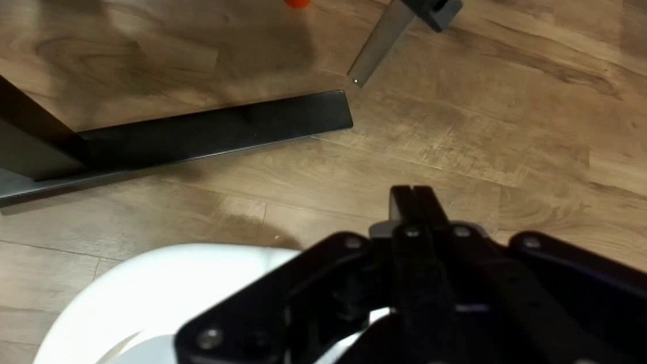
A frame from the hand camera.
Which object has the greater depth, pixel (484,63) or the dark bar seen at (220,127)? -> pixel (484,63)
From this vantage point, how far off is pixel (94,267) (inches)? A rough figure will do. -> 29 in
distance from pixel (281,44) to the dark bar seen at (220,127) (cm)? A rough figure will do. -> 22 cm
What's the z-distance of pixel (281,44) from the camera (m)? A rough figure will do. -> 0.87 m
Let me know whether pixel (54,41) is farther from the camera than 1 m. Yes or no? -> no
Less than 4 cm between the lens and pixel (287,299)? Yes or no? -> no
